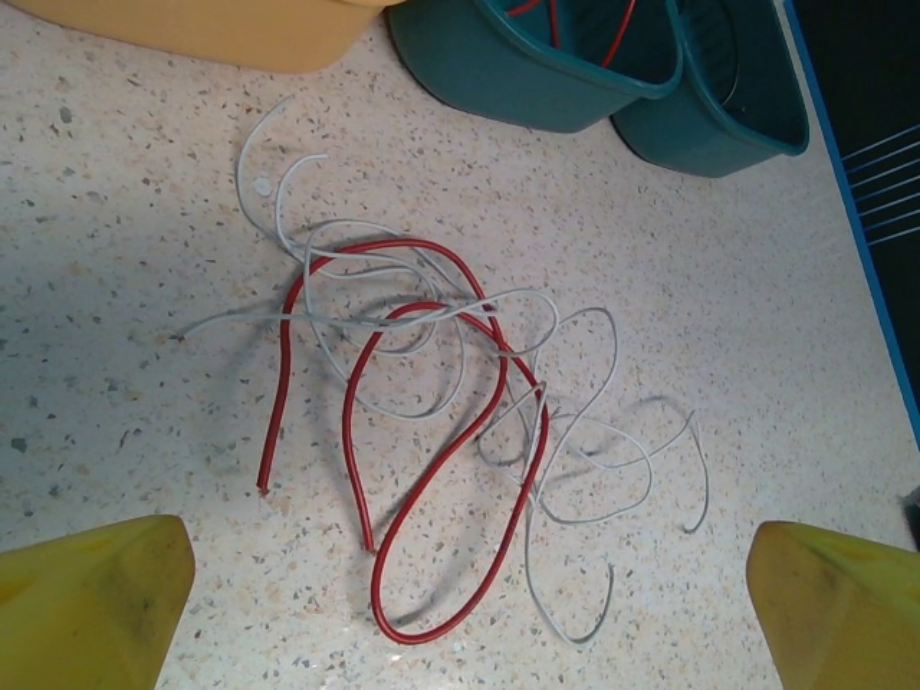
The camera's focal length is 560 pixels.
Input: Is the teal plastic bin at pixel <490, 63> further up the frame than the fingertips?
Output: Yes.
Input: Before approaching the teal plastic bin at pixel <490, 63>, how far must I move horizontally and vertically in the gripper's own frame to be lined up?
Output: You'd move 0.8 centimetres right and 7.1 centimetres up.
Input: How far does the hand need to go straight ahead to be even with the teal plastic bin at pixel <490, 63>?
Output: Around 20.5 centimetres to go.
